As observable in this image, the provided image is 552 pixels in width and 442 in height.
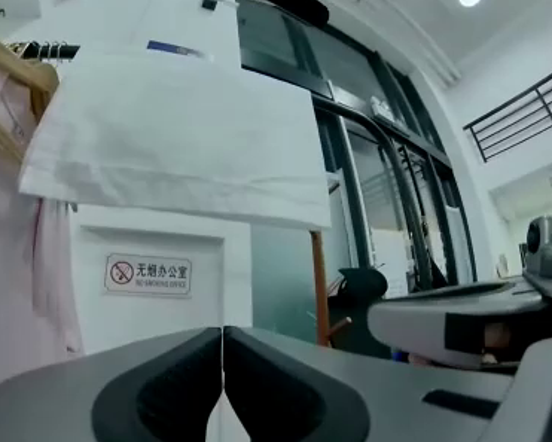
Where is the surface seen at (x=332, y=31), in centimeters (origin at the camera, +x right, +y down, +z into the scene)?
(95.4, -269.4, 274.9)

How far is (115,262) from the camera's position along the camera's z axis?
516 millimetres

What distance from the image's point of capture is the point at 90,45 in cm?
58.4

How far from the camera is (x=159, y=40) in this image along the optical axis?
0.753 metres

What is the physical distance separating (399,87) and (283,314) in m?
3.547

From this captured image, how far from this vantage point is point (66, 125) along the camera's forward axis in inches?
7.36

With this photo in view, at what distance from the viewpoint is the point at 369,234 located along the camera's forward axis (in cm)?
147.6

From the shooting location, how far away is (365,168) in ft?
5.804

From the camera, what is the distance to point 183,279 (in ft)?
1.994

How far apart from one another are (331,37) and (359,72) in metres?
0.673

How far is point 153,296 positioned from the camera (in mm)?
552

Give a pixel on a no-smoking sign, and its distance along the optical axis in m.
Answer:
(149, 273), 0.561 m

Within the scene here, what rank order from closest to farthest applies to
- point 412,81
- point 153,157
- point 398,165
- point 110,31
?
point 153,157, point 398,165, point 110,31, point 412,81

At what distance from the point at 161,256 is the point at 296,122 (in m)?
0.506

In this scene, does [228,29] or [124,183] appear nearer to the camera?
[124,183]

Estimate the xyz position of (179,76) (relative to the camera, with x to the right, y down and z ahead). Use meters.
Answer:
(-0.136, -0.220, 0.281)

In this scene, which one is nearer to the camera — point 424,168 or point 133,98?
point 133,98

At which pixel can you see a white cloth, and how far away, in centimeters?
[179, 139], 25.4 centimeters

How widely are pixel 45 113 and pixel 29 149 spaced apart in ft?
0.185
